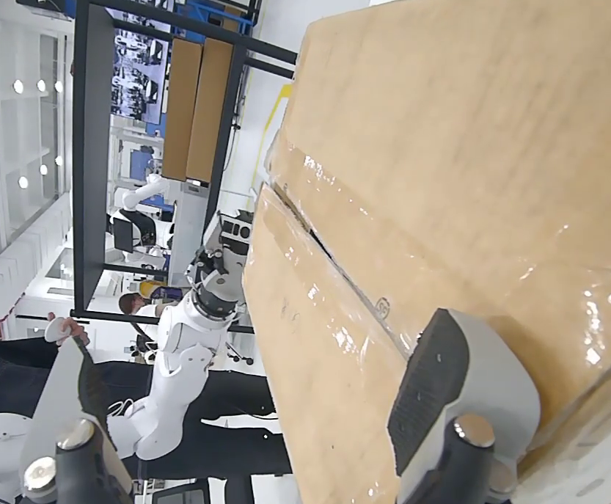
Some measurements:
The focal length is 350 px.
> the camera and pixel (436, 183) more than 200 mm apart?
no
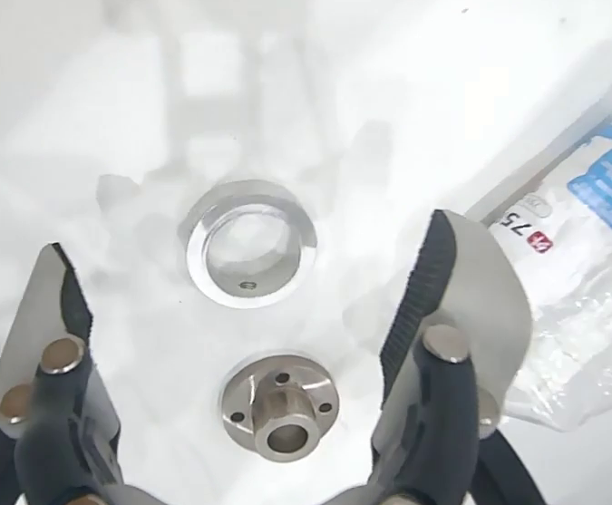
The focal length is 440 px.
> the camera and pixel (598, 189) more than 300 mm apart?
no
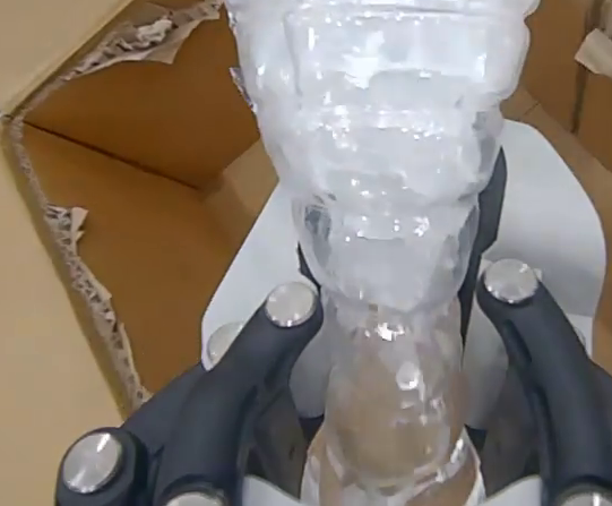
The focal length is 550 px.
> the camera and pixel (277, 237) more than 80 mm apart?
yes
